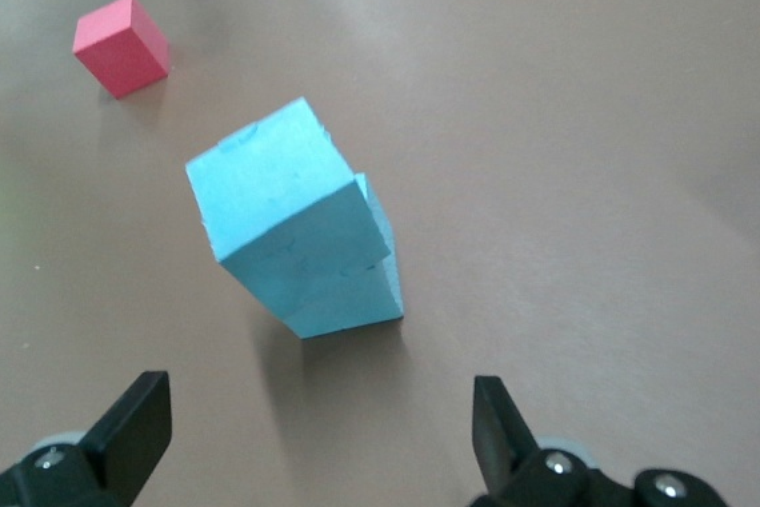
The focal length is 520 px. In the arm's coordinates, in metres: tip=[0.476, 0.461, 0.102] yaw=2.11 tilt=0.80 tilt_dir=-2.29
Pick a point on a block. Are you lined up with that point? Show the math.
Block: at (119, 42)
Going straight down, the gripper lands at: (405, 449)
Gap right in the image: about -0.232 m
Gap up in the image: about 0.345 m
Image right, in the arm's axes = (cos(yaw), sin(yaw)) = (cos(2.11), sin(2.11)) = (-0.513, 0.858)
Image up, in the arm's axes = (-sin(yaw), cos(yaw)) = (-0.858, -0.513)
Move = gap right * image right + gap up * image up = -0.232 * (-0.513, 0.858) + 0.345 * (-0.858, -0.513) = (-0.177, -0.376) m
New position = tip + move = (0.476, 0.461) + (-0.177, -0.376) = (0.299, 0.085) m
Distance to move = sqrt((-0.177)^2 + (-0.376)^2) = 0.416 m
Lined up (within 0.02 m)? 0.416 >= 0.02, so no
